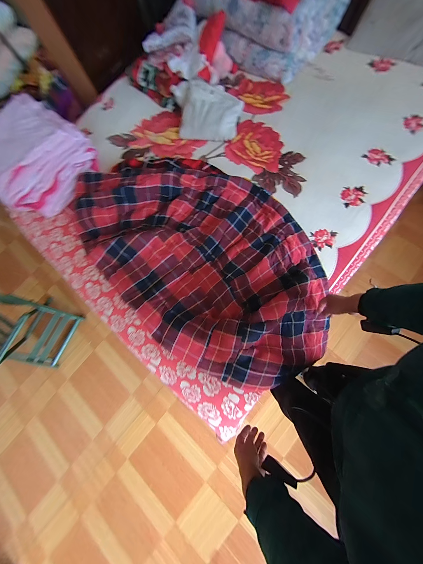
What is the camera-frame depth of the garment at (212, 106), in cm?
101.9
